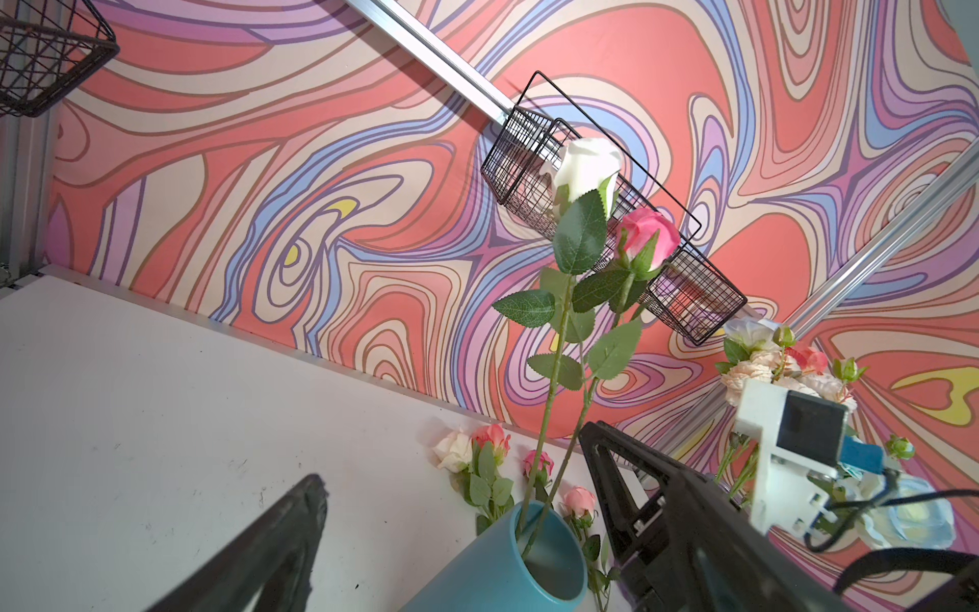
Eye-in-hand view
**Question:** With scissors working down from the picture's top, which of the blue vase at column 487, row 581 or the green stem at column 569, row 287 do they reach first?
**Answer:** The green stem.

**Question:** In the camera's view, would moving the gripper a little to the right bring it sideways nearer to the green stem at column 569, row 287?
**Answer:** Yes.

